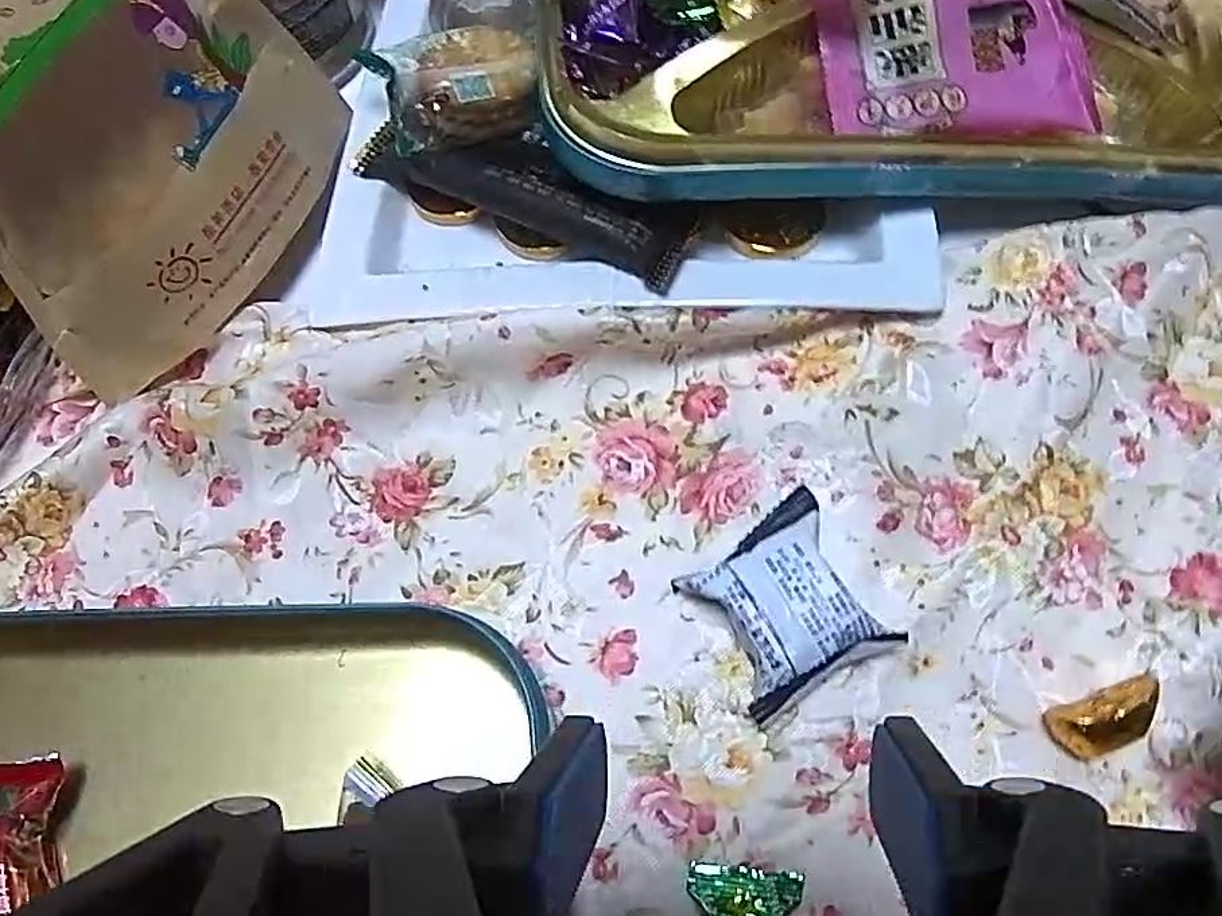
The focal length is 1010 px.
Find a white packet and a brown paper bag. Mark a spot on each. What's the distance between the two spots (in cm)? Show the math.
White packet: at (787, 609), depth ≈ 30.0 cm
Brown paper bag: at (86, 73), depth ≈ 26.8 cm
Difference across the image ≈ 29.9 cm
Depth difference = 30.0 − 26.8 = 3.2 cm
Distance = √(difference across the image² + depth difference²) = √(29.9² + 3.2²) = 30.1 cm
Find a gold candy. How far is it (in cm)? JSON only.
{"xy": [1105, 720], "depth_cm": 29.6}
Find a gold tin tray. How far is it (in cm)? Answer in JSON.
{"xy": [167, 679], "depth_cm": 30.4}
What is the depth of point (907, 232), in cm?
36.1
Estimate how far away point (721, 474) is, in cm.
33.9
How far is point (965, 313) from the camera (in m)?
0.36
